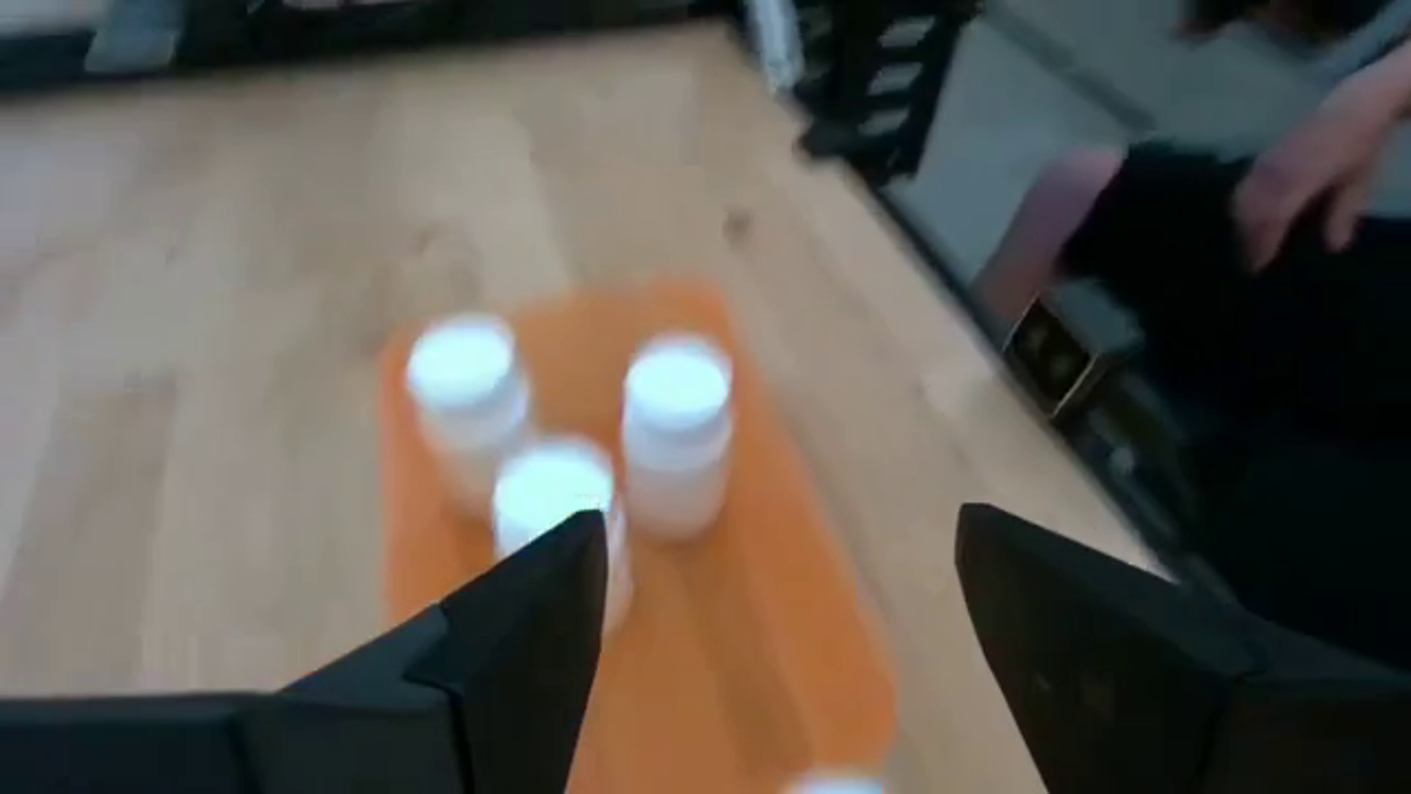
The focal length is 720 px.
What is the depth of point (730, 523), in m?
0.288
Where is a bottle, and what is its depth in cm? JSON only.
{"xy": [677, 426], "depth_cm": 23.5}
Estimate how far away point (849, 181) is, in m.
0.443
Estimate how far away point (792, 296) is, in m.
0.375
